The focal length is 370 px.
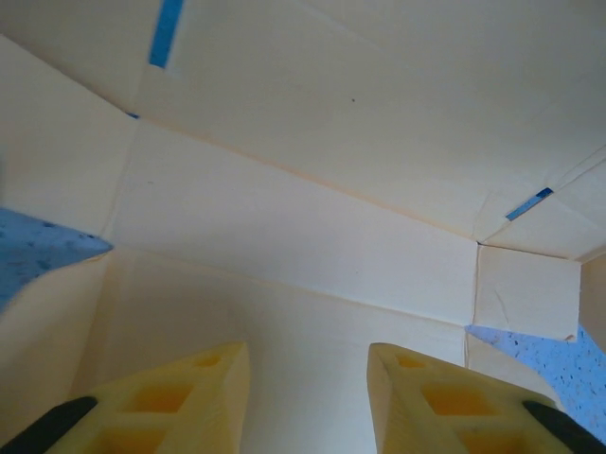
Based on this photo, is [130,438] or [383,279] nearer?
[130,438]

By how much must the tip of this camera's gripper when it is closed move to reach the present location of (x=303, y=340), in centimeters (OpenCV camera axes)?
(-0.1, 0.4, 2.9)

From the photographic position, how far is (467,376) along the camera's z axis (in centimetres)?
7.1

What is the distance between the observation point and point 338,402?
121 mm

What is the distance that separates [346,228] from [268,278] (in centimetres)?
3.8

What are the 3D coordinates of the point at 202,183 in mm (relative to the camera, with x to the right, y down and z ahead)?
(-33, -14, 120)

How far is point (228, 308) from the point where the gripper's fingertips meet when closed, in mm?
33

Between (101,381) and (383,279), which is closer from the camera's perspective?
(101,381)

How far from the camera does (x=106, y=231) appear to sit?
0.103 meters

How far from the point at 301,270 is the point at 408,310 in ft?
0.162

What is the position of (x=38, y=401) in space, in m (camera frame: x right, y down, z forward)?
(-0.060, 0.040, 0.083)

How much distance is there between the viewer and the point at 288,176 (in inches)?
5.35

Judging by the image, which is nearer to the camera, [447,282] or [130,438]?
[130,438]

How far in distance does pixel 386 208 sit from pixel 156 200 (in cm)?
8.9

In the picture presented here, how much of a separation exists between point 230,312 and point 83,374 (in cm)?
4.1

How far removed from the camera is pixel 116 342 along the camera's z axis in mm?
97

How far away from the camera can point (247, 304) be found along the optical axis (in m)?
0.116

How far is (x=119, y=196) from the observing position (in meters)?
0.107

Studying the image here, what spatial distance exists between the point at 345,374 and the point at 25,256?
0.100m

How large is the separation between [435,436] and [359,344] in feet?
0.257

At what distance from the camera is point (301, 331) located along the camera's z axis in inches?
4.81

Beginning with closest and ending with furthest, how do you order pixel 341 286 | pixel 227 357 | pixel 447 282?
pixel 227 357, pixel 341 286, pixel 447 282

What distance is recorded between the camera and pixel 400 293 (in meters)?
0.146

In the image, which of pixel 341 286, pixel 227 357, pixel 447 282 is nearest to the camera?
pixel 227 357

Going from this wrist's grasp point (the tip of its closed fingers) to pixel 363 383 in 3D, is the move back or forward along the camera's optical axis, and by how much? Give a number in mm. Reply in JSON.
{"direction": "forward", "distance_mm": 34}

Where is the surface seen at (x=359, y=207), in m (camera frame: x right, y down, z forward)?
(0.023, -0.008, 0.148)

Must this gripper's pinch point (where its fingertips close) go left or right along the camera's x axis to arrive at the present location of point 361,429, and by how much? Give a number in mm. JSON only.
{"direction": "right", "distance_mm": 18}
